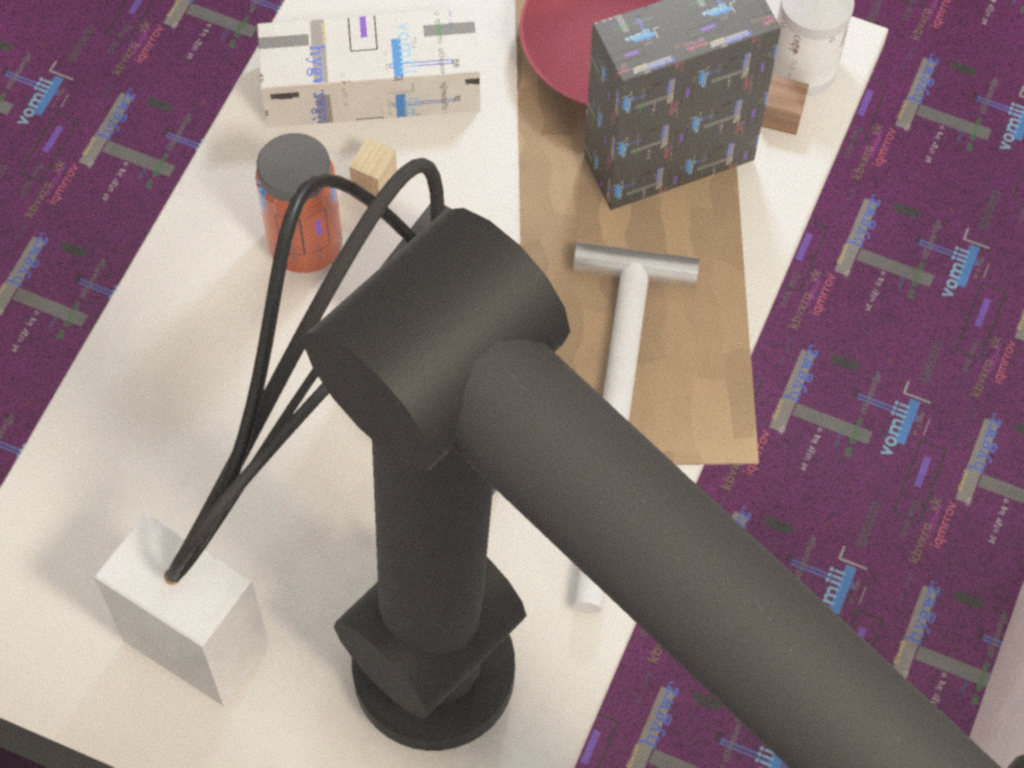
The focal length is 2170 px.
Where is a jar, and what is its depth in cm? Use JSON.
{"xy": [317, 214], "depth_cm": 186.3}
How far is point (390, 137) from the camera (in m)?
2.015
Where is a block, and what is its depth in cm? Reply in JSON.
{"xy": [784, 105], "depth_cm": 199.1}
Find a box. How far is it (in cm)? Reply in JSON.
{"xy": [369, 67], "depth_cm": 197.0}
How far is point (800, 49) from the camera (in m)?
1.975
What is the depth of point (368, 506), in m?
1.850
